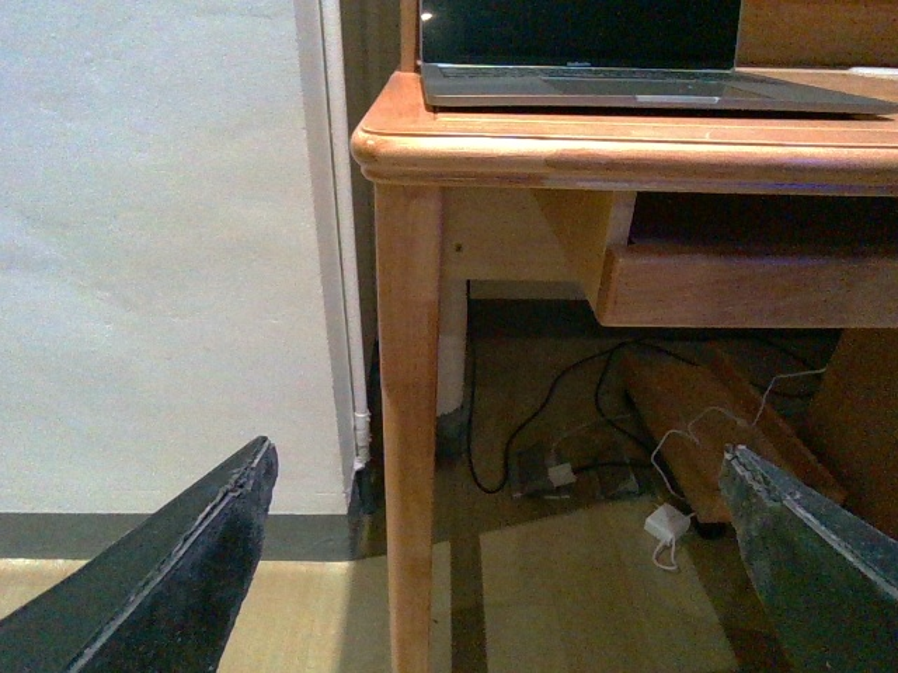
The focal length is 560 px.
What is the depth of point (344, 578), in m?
0.906
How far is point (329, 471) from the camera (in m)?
0.826
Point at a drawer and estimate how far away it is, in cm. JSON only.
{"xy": [742, 281], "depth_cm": 32.0}
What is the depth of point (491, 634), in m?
0.831
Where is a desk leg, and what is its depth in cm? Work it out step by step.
Position in the image: (413, 421)
Opposite edges: (383, 429), (435, 429)
Size in pixels = 435 − 383 = 52 px
True size ≈ 3.7 cm
Distance from the camera = focal length × true size / size in pixels = 560 × 3.7 / 52 = 39.8 cm
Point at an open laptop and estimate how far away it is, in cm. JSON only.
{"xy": [616, 56], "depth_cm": 52.7}
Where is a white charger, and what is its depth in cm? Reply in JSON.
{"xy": [664, 527], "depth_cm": 98.1}
